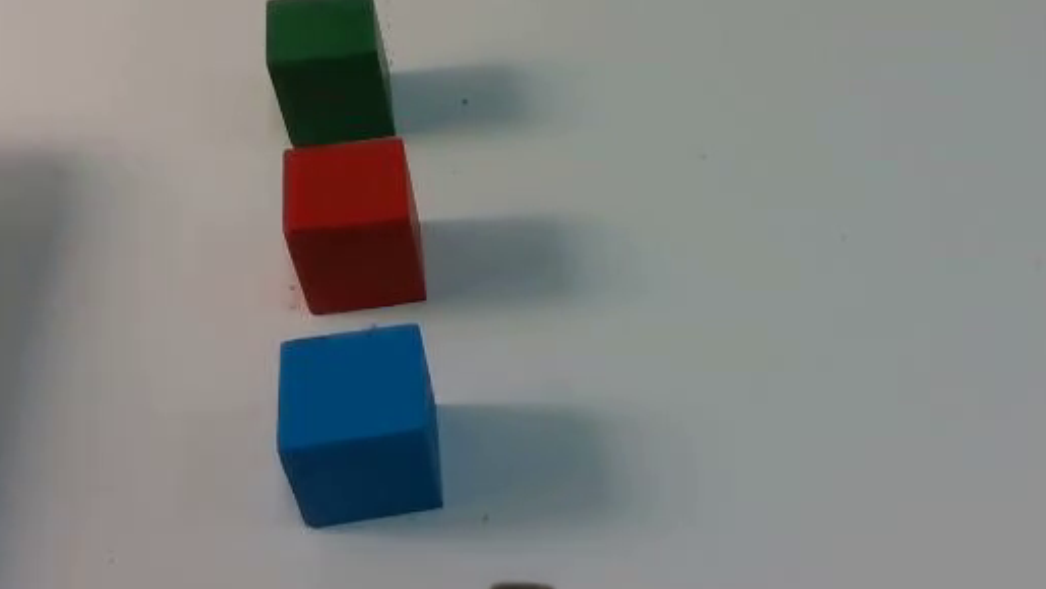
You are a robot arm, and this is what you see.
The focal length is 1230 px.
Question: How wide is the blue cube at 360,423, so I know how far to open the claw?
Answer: 0.052 metres

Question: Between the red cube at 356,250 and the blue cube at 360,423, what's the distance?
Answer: 0.099 metres

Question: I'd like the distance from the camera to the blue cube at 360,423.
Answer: 0.411 metres

